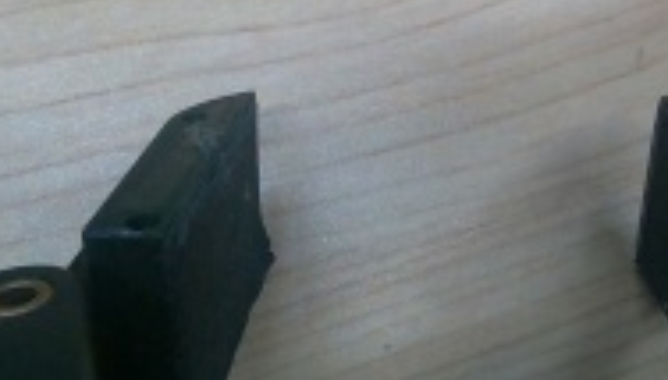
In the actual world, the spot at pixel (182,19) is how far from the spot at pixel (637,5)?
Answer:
7.3 centimeters.
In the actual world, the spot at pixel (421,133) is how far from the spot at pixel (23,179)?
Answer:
5.8 centimeters.
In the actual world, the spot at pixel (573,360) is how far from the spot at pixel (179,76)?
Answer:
7.0 centimeters.
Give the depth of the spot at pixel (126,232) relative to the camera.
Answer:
6.8 centimeters.
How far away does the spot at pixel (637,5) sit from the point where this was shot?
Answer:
12.0 centimeters.
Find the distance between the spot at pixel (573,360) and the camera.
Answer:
10.2 centimeters.
